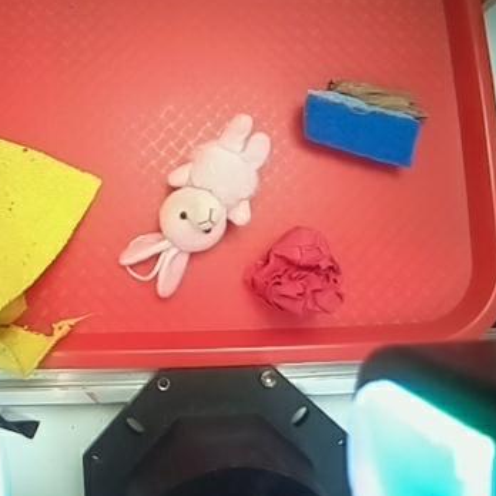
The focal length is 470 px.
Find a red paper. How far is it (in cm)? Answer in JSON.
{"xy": [295, 272], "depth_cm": 25.5}
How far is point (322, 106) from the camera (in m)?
0.27
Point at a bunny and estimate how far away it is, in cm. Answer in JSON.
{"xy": [201, 204], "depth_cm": 25.1}
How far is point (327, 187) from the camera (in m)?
0.29
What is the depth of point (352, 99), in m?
0.28
